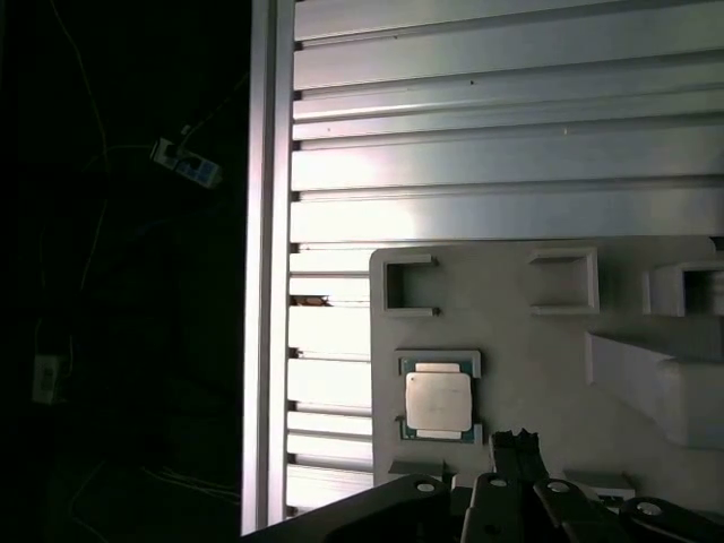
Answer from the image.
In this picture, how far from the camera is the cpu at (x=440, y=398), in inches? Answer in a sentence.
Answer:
From where the picture was taken, the cpu at (x=440, y=398) is about 11.2 in away.
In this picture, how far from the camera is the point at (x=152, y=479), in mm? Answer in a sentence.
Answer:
Relative to the camera, the point at (x=152, y=479) sits at a depth of 1229 mm.
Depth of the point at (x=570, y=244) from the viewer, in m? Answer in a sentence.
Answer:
Relative to the camera, the point at (x=570, y=244) sits at a depth of 0.282 m.
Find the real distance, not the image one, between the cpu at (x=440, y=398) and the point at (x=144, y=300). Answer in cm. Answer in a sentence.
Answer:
A string stretched from the cpu at (x=440, y=398) to the point at (x=144, y=300) would measure 118.4 cm.
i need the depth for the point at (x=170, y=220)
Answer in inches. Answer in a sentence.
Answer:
The distance from the camera to the point at (x=170, y=220) is 49.2 in.
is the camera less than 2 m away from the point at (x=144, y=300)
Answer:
yes
